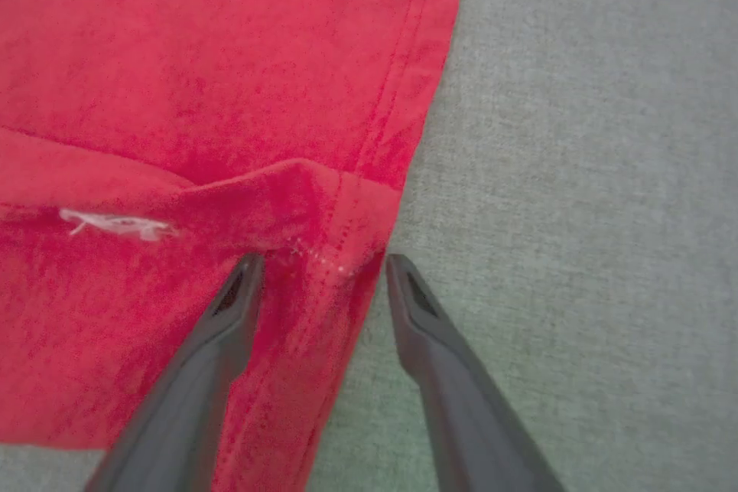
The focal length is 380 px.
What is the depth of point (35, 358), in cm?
10.4
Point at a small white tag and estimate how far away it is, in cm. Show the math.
Pixel: (118, 224)
Opposite edges: (68, 221), (162, 233)
Apparent size = sqrt((162 - 68)**2 + (233 - 221)**2) = 95 px
True size ~ 2.8 cm
Distance from the camera = focal length * true size / apparent size = 380 * 2.8 / 95 = 11.2 cm
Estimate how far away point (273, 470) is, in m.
0.099
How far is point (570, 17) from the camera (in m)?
0.147
